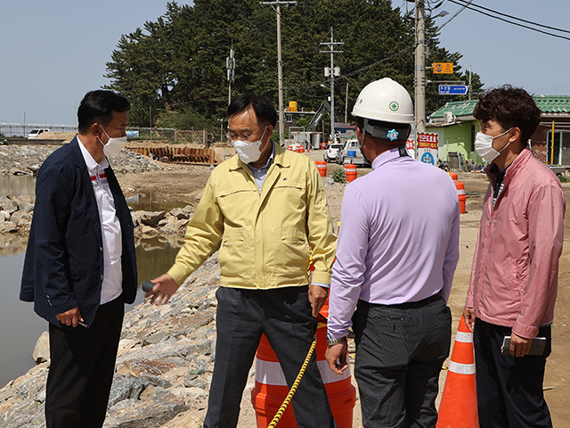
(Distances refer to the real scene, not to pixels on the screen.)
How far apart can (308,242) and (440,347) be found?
3.51 ft

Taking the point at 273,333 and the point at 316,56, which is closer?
the point at 273,333

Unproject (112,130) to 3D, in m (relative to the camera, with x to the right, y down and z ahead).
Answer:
(-0.90, -0.43, 3.77)

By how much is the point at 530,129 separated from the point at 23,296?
270cm

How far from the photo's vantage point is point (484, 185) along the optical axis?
28.7m

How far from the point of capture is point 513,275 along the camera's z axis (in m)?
3.46

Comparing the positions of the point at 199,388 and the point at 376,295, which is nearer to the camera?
the point at 376,295

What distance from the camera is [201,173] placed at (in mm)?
46651

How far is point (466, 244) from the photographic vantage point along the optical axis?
1271 centimetres

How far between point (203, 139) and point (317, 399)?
197 feet

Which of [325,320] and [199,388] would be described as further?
[199,388]

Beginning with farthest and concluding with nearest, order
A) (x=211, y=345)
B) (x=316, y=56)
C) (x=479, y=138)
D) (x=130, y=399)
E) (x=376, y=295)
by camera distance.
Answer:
(x=316, y=56), (x=211, y=345), (x=130, y=399), (x=479, y=138), (x=376, y=295)

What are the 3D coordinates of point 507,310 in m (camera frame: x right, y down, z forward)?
(1.07, 0.47, 3.46)

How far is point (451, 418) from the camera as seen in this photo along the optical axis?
466 centimetres

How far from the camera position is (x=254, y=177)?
3886 millimetres

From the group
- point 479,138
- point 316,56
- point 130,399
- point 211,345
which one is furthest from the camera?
point 316,56

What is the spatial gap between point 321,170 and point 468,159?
45.6 feet

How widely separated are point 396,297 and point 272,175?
3.69 ft

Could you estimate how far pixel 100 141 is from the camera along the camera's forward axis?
3.75 metres

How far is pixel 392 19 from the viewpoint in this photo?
8037 cm

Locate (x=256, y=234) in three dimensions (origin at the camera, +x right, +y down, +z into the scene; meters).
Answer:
(-0.15, 0.11, 3.75)

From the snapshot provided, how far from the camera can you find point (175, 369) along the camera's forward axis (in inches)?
271

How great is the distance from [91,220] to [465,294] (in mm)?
6511
